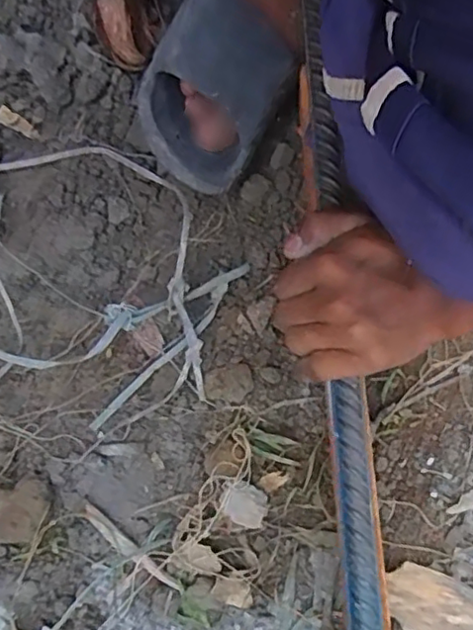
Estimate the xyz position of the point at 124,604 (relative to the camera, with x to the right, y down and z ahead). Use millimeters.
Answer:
(-85, 221, 460)

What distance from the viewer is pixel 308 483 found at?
47.6cm

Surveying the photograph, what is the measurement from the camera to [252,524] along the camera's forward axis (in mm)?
466

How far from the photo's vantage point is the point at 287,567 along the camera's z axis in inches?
18.03

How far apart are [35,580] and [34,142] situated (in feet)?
1.24

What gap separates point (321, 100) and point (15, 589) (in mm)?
433

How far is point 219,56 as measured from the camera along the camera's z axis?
48.8 centimetres

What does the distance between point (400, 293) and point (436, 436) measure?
0.522 ft

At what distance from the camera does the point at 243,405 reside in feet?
1.62

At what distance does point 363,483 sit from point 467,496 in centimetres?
13.5

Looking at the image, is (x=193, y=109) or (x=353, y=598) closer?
(x=353, y=598)

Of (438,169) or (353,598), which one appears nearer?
(438,169)

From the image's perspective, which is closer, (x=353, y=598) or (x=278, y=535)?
(x=353, y=598)

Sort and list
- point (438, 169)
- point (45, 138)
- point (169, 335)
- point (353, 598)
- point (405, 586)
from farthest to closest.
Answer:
1. point (45, 138)
2. point (169, 335)
3. point (405, 586)
4. point (353, 598)
5. point (438, 169)

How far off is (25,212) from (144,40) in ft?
0.61

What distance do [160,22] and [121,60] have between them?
61 mm

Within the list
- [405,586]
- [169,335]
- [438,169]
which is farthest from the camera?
[169,335]

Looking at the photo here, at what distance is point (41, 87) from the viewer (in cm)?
59.4

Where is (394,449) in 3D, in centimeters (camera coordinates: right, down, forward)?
(12.7, 10.9, 47.5)

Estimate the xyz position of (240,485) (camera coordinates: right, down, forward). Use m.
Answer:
(0.004, 0.132, 0.464)

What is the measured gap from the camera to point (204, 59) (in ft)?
1.61

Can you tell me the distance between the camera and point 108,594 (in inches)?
18.35

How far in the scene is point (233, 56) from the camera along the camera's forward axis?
490 mm
